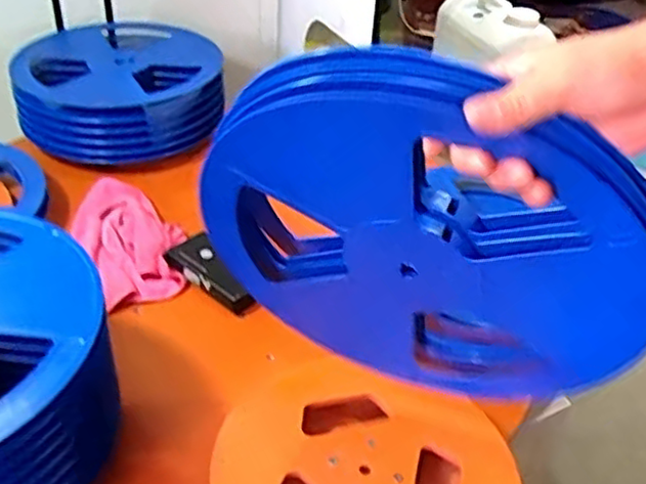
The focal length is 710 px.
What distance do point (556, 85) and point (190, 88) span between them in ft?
2.437

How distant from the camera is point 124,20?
121.7cm

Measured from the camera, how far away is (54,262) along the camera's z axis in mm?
629

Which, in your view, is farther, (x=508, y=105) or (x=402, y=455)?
(x=402, y=455)

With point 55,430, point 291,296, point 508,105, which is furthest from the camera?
point 291,296

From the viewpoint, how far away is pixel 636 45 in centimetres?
35.9

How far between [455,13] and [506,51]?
218 millimetres

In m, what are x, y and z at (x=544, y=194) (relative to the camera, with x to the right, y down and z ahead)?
(0.122, -0.026, 0.399)

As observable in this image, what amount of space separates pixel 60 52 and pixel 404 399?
0.754m

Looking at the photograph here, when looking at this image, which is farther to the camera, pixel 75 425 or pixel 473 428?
pixel 473 428

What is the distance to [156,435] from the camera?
68.7 cm

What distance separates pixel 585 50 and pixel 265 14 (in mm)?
1012

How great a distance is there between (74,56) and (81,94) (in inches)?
5.40

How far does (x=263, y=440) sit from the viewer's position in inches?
26.17

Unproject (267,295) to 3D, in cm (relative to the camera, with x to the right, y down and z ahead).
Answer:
(-4.7, 4.5, 60.3)

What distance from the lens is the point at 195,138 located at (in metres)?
1.070

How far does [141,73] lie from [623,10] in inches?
68.29

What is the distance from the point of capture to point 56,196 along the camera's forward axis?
1.009 metres

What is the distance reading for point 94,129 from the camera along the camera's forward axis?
0.993 m

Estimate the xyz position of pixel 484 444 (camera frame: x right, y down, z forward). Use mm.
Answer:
(148, 186, 663)

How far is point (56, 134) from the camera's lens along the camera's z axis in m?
1.001

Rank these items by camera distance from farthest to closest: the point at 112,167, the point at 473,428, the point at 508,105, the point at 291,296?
1. the point at 112,167
2. the point at 473,428
3. the point at 291,296
4. the point at 508,105

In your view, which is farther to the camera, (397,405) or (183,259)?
(183,259)
